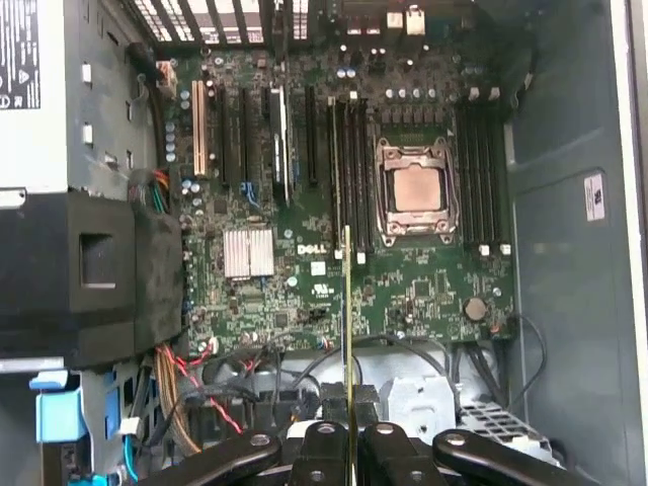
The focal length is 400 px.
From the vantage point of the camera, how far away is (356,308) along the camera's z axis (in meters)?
0.373

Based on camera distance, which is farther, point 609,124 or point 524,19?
point 524,19

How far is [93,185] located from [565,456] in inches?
16.01

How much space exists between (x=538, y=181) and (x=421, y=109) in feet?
0.410

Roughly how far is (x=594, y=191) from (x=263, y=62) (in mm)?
297

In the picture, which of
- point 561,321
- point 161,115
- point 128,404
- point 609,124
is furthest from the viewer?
point 161,115

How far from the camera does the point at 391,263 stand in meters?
0.376

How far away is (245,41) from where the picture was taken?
1.211 feet

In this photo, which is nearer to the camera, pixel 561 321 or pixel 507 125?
pixel 561 321

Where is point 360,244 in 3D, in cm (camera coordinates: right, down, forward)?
(3.6, -0.4, 37.2)

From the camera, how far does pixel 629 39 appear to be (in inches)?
9.42

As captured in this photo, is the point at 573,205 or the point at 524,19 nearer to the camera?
the point at 573,205

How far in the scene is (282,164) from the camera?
0.304 metres

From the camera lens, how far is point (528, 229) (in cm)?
35.7

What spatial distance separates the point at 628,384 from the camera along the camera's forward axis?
0.833 feet

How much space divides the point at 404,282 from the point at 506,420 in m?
0.146

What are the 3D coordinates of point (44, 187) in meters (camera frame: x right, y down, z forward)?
(-0.154, -0.034, 0.219)

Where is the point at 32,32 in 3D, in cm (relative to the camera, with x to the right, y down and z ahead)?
(-16.2, -12.1, 22.2)

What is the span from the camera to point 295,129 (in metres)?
0.377

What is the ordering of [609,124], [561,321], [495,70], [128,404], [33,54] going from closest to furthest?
[33,54] → [609,124] → [128,404] → [561,321] → [495,70]

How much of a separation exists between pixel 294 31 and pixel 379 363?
1.028 ft

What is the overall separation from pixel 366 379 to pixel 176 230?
0.711 ft

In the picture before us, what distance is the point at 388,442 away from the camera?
10.5 centimetres
